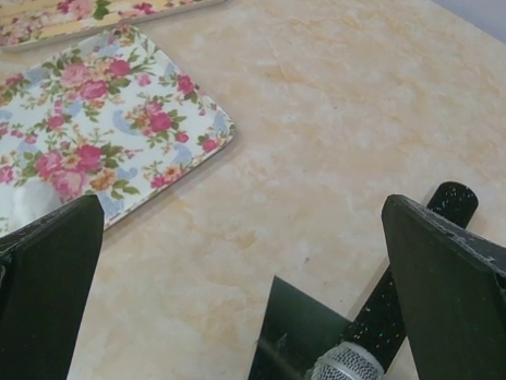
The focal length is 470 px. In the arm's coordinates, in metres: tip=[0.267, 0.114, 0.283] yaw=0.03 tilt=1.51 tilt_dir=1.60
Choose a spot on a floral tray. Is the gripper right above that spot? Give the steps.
Floral tray: at (103, 125)
Spot straight below the gripper: (220, 376)
Offset right in the picture ≈ -0.132 m
Offset up in the picture ≈ 0.235 m
Picture right, in the arm's axes = (cos(yaw), sin(yaw)) = (cos(0.03), sin(0.03)) = (1.000, 0.030)
Picture up, in the arm's axes = (-sin(yaw), cos(yaw)) = (-0.030, 1.000)
Move = offset right × picture right + offset up × picture up = -0.132 × (1.000, 0.030) + 0.235 × (-0.030, 1.000) = (-0.139, 0.231) m
Target = tip + move = (0.267, 0.114) + (-0.139, 0.231) = (0.128, 0.345) m
Distance to move = √((-0.139)² + 0.231²) = 0.270 m
Lined up (within 0.02 m)? 0.270 ≥ 0.02, so no
